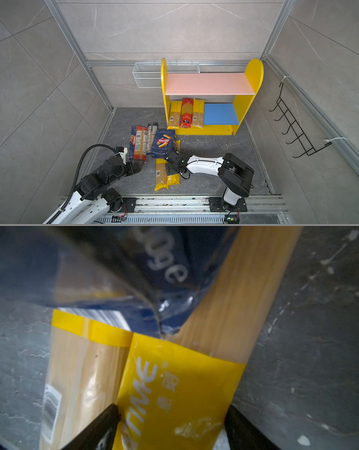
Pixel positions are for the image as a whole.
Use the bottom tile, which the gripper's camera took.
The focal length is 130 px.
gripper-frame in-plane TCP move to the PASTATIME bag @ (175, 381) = Right by 2 mm, then up by 35 mm
